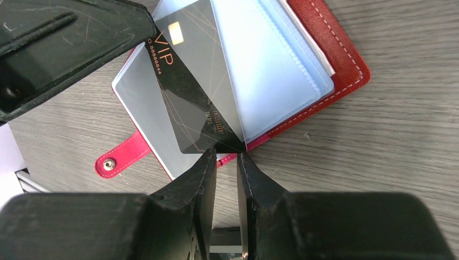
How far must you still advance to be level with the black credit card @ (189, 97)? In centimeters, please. Roughly 2.5 centimeters.
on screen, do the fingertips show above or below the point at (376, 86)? In the frame, the fingertips are below the point at (376, 86).
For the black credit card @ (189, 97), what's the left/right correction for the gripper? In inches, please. Best guess: 0.9 inches to the left.
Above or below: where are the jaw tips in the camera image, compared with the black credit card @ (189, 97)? The jaw tips appear below the black credit card @ (189, 97) in the camera image.
